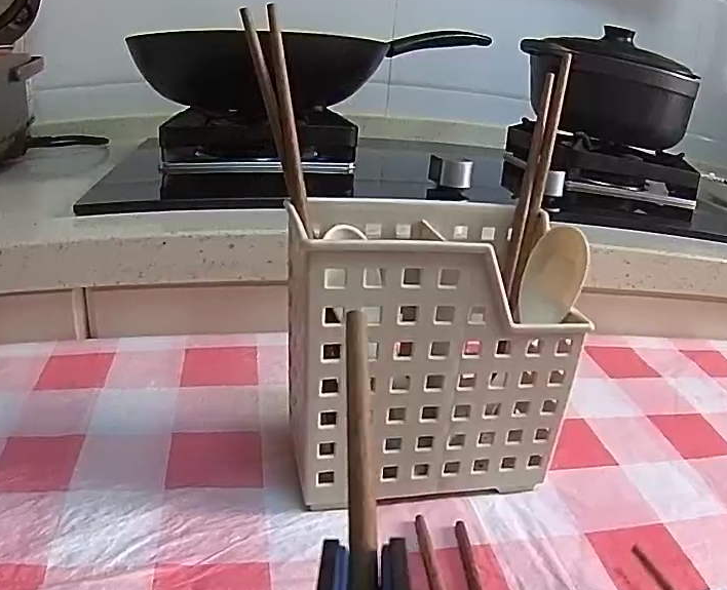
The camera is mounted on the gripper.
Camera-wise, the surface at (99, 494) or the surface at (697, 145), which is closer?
the surface at (99, 494)
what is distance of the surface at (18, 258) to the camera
44 cm
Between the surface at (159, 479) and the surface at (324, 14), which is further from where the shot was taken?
the surface at (324, 14)
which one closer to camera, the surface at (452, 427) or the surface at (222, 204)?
the surface at (452, 427)
